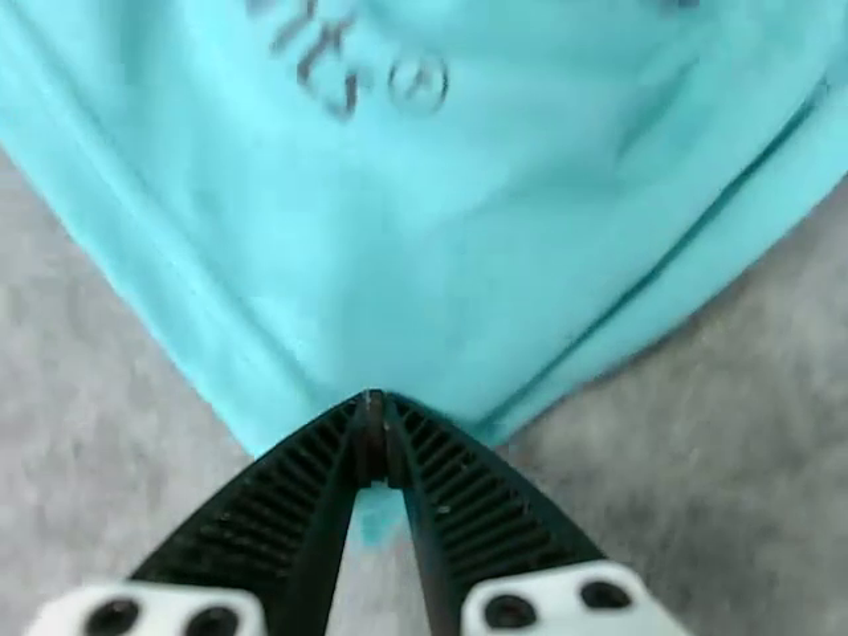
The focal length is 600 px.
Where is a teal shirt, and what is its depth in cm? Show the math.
Pixel: (437, 237)
Edge pixels: (66, 228), (789, 228)
Apparent span = 789 − 66 = 723 px
Actual span ≈ 14.6 cm
Depth = focal length × actual span / apparent span = 600 × 14.6 / 723 = 12.1 cm
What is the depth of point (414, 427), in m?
0.116
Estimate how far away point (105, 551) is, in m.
0.137
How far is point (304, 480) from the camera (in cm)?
9.8
